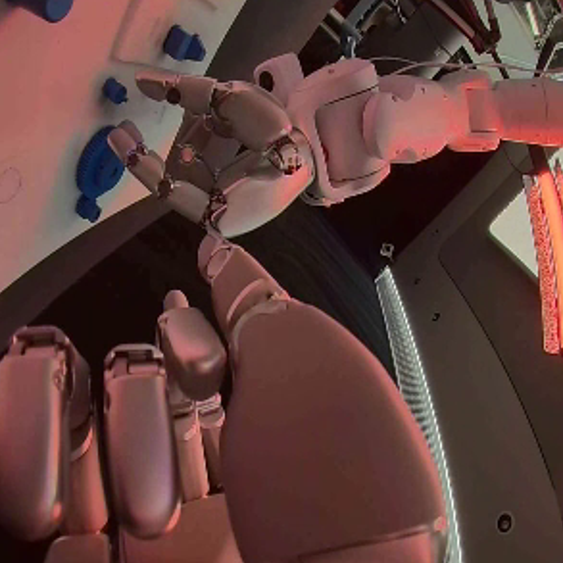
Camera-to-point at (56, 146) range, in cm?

The camera is 14.5 cm from the point at (56, 146).

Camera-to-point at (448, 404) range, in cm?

The camera is 170.7 cm from the point at (448, 404).

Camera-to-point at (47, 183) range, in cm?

The camera is 15.2 cm from the point at (47, 183).

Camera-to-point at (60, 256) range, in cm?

The camera is 21.9 cm from the point at (60, 256).

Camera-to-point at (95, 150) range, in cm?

The camera is 18.3 cm from the point at (95, 150).

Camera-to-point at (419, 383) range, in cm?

The camera is 204.3 cm from the point at (419, 383).

